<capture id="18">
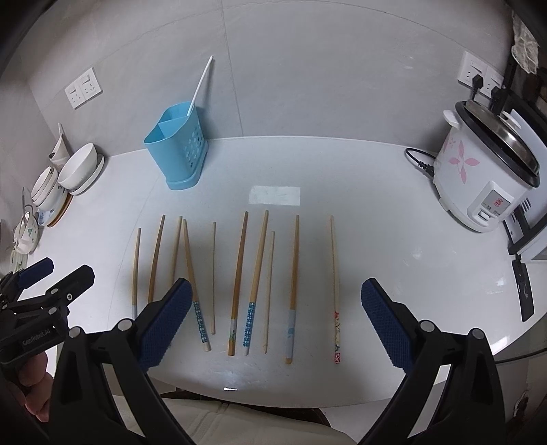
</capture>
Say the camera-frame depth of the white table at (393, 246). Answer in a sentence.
The white table at (393, 246) sits about 32.0 cm away.
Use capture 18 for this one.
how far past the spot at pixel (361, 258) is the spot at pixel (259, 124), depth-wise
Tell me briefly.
Approximately 15.1 cm.
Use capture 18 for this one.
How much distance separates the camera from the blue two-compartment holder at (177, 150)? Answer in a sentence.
I'd estimate 34.1 cm.
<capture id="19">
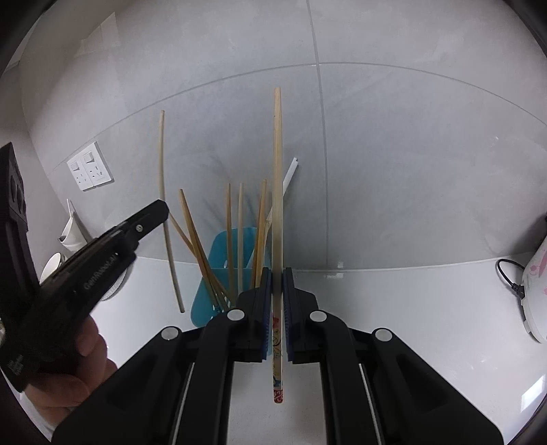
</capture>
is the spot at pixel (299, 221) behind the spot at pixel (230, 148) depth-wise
yes
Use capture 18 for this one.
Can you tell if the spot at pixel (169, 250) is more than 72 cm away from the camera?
no
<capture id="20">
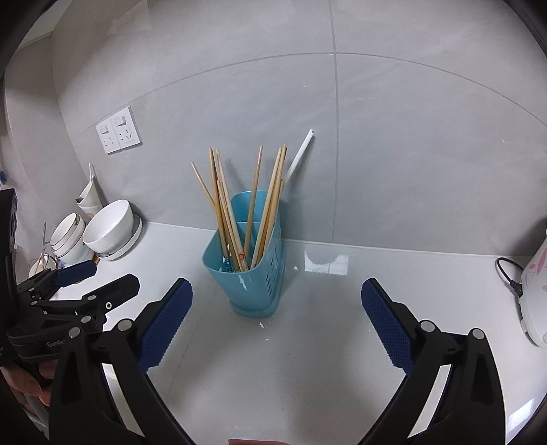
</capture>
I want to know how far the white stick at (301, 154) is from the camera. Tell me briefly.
Somewhere near 28.0 cm.
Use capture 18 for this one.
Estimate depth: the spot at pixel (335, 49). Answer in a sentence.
The spot at pixel (335, 49) sits about 29.3 cm away.
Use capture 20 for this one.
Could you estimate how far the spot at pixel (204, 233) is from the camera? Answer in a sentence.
It's about 47.4 cm away.
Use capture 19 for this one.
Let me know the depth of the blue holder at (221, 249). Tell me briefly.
30.8 cm from the camera.
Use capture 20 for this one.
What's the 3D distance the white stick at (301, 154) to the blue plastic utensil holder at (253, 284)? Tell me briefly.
18.4 cm or so.
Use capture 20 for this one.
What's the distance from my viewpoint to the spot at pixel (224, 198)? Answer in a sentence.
The spot at pixel (224, 198) sits about 29.3 cm away.
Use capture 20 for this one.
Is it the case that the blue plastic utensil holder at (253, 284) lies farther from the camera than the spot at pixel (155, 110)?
no
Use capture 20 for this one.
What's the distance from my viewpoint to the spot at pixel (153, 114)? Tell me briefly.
Somewhere near 30.3 cm.
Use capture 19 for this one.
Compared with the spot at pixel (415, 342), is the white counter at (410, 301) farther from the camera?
yes
